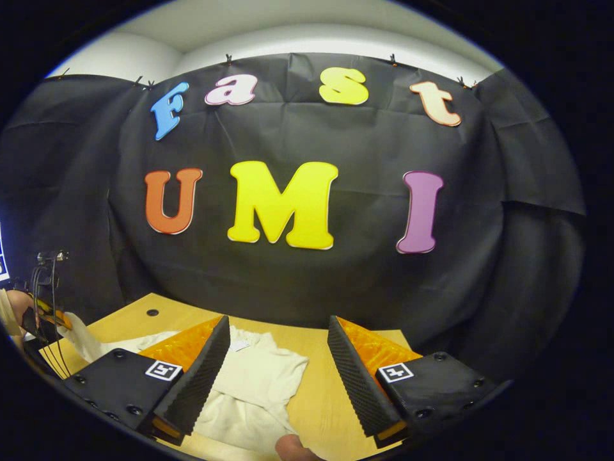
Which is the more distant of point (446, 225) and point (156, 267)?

point (156, 267)

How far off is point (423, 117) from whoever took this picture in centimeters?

60.5

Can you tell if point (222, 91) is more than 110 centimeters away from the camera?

No.

